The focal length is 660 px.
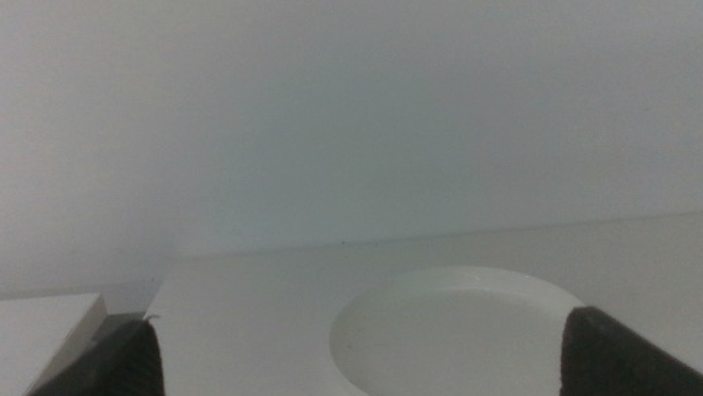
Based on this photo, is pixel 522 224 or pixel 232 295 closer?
pixel 232 295

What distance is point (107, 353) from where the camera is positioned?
0.10 m

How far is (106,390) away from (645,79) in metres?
0.62

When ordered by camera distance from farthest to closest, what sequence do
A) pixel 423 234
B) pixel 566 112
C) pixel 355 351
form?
pixel 423 234
pixel 566 112
pixel 355 351

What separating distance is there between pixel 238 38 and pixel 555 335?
0.36 meters

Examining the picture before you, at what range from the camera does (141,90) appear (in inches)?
23.67

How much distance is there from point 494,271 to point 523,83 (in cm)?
18.6

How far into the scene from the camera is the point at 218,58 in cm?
59.2

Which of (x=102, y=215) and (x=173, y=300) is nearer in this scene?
(x=173, y=300)

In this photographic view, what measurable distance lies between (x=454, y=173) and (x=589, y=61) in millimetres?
159

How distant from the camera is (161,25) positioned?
0.58 m

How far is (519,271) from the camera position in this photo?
1.924ft

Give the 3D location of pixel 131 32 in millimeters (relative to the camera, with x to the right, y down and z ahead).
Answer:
(-196, -147, 582)

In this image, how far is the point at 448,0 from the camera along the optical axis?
1.908ft

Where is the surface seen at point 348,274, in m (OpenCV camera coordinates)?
(-0.003, 0.072, 0.610)

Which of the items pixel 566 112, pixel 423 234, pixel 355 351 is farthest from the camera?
pixel 423 234

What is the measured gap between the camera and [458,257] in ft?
2.04

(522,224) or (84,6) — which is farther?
(522,224)

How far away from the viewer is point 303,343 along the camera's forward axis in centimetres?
50.8

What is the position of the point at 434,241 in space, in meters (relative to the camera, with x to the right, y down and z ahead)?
(0.083, 0.044, 0.661)

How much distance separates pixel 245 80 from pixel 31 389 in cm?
30.8

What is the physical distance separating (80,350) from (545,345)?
0.38 m

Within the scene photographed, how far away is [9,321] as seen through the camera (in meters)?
0.57
